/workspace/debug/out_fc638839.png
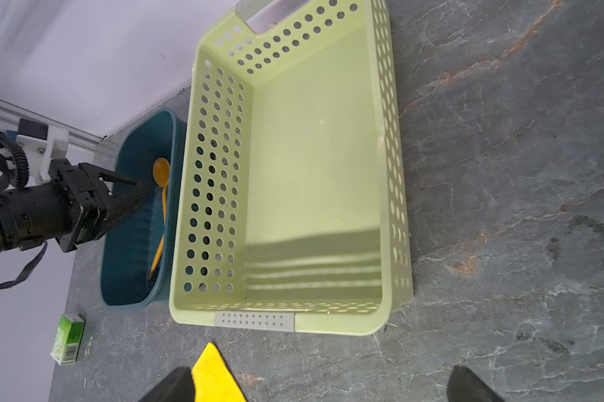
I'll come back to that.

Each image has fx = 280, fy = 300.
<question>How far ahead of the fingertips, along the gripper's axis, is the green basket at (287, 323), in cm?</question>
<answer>7.6 centimeters</answer>
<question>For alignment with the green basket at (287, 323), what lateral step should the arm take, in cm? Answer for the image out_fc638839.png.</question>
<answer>1.9 centimeters to the left</answer>
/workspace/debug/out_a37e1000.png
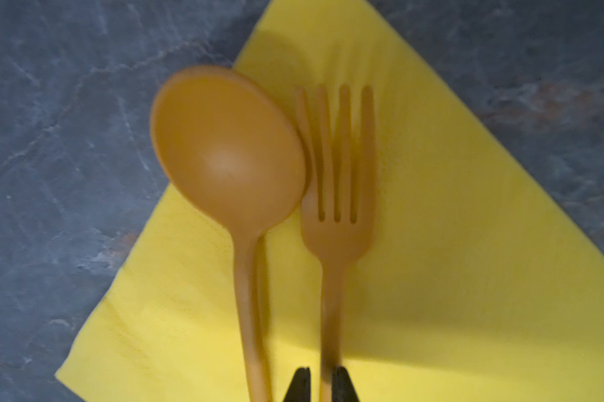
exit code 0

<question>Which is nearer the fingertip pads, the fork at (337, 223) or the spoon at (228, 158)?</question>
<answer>the fork</answer>
